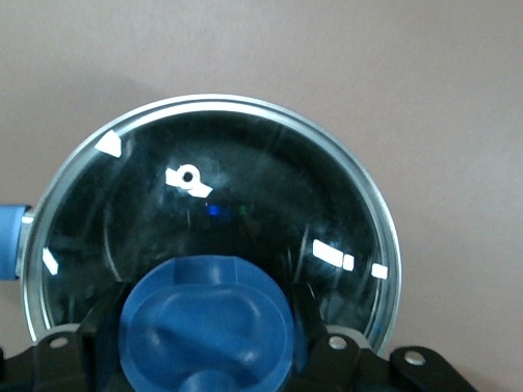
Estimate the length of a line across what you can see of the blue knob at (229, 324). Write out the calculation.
True span: about 5.8 cm
Opposite edges: (119, 324), (295, 324)
Span in pixels = 295 - 119 = 176 px
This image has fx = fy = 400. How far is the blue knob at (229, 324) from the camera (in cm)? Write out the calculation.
Depth = focal length * true span / span in pixels = 400 * 5.8 / 176 = 13.2 cm
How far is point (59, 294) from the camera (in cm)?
16.5
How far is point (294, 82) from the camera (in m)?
0.259
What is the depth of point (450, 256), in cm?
27.6
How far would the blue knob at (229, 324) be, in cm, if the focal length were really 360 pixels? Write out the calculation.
Depth = focal length * true span / span in pixels = 360 * 5.8 / 176 = 11.9 cm
